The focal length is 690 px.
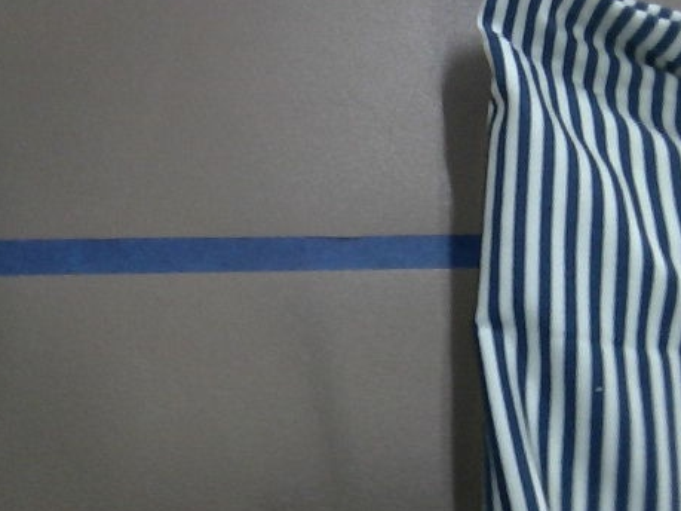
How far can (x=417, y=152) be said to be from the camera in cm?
20.4

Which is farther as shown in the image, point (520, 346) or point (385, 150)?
point (385, 150)

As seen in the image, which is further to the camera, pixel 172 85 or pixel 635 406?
pixel 172 85

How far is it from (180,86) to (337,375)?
94 millimetres

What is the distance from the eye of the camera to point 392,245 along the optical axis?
0.194 meters

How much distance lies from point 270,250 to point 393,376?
47 millimetres

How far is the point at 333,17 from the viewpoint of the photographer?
0.215m

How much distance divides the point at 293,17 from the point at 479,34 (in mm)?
59

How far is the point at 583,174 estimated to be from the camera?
0.618 feet

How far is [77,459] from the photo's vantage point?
0.164 meters

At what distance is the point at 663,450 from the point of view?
0.575 ft

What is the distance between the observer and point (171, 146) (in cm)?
19.3

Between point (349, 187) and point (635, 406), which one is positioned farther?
point (349, 187)

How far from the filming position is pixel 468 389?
0.184 m

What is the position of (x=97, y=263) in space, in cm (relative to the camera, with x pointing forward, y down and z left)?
(17.9, 0.2, 6.4)

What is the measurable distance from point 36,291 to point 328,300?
7.6cm

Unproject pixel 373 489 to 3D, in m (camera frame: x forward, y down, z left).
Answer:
(0.172, 0.058, -0.008)

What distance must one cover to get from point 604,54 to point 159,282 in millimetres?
141

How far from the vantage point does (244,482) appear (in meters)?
0.168

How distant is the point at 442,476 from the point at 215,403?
0.060m

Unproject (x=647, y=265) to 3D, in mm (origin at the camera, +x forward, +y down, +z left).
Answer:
(184, 2, -80)
